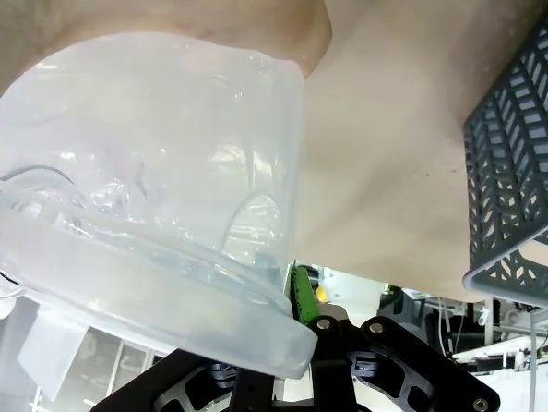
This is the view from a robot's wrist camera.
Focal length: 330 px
Input: At what distance from the camera does the point at (362, 66) appear in inches?
Output: 8.2 in
Input: is the point at (429, 48) further away than 3 in from cam
Reply YES or NO.
Output: YES
Input: I need to know if the point at (435, 135) is closer than 8 in to the camera. Reply YES or NO.
Output: NO
Input: Distance of the point at (351, 216) from the lens in inches?
Output: 14.6 in
Input: For this photo, is the point at (381, 271) or the point at (532, 141) closer to the camera?
Output: the point at (532, 141)
Input: How far off is the point at (502, 236) from whoever took this picture in inches?
Output: 5.9 in
